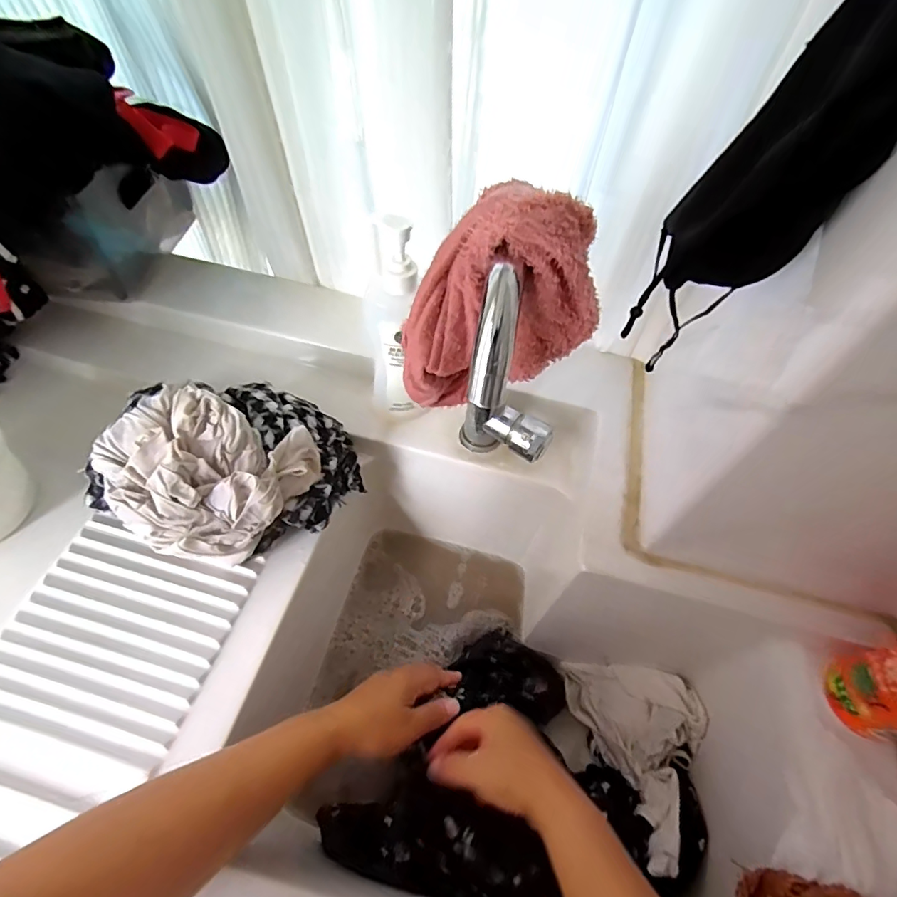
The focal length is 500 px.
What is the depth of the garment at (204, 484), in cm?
43.2
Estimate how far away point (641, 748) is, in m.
0.472
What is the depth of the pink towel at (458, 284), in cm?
32.3
